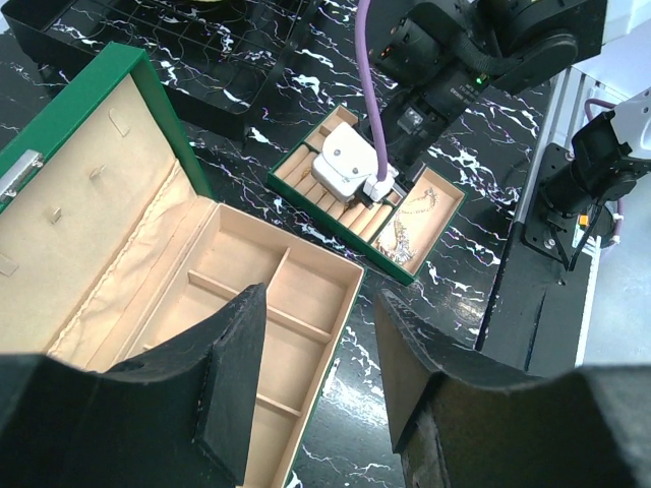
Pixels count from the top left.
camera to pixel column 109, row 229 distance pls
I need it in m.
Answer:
0.304 meters.
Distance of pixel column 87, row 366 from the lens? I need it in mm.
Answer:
325 millimeters.
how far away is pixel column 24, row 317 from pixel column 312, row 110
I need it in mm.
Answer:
420 millimeters.
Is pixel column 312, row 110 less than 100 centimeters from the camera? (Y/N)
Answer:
Y.
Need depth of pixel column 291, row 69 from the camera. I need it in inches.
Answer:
22.7 inches.
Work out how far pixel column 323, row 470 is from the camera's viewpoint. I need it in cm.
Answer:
38.5 centimeters.
